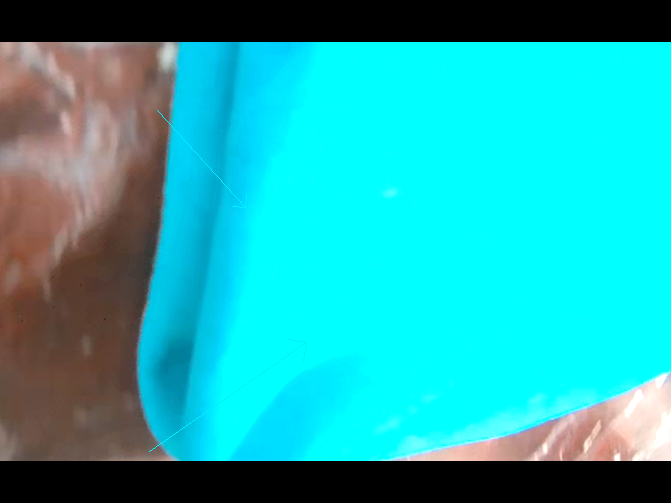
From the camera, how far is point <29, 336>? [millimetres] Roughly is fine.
about 69 mm
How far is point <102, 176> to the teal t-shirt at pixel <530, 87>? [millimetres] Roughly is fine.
about 58 mm
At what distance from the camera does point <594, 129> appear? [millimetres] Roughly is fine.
about 82 mm
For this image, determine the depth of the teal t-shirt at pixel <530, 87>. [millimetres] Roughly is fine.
about 72 mm
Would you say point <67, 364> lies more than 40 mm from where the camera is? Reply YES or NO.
YES
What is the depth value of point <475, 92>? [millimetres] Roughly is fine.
about 68 mm
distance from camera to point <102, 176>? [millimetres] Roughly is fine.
about 63 mm
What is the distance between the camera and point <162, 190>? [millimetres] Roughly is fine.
about 69 mm
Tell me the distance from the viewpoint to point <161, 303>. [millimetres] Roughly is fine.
about 75 mm
